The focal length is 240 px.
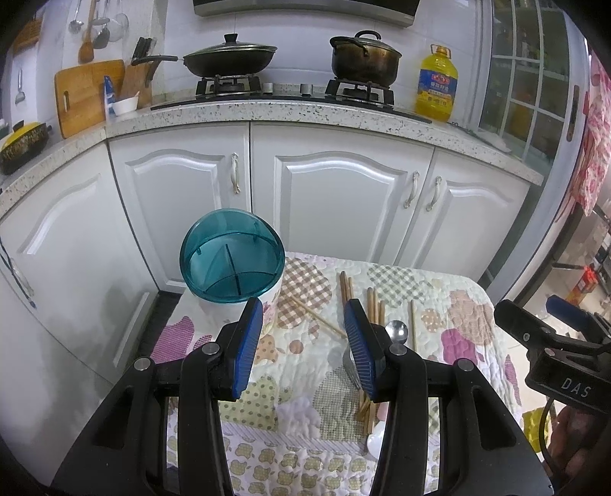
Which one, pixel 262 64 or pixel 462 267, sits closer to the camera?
pixel 262 64

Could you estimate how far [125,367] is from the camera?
56.7cm

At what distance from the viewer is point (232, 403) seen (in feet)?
0.74

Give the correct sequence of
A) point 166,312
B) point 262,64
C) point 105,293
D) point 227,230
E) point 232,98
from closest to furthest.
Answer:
point 227,230
point 232,98
point 105,293
point 262,64
point 166,312

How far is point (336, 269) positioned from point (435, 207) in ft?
1.25

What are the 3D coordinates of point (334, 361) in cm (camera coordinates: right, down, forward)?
(3.8, 15.0, 28.4)

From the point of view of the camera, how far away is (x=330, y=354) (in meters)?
0.29

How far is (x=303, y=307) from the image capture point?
1.146ft

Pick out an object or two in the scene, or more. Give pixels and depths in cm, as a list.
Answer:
- pot (365, 56): 49.1 cm
- oil bottle (435, 85): 66.1 cm
- wok (228, 60): 50.8 cm

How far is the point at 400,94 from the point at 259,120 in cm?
74.7

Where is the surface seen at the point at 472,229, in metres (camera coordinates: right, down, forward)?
(0.542, -0.060, 0.622)

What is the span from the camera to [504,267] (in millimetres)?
667

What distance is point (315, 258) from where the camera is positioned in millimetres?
434

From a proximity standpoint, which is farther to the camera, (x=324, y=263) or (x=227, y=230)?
(x=324, y=263)

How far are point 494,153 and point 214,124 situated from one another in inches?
27.64

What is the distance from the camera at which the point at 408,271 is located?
0.43m

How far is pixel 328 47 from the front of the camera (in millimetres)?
721

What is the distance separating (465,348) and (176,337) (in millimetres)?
450
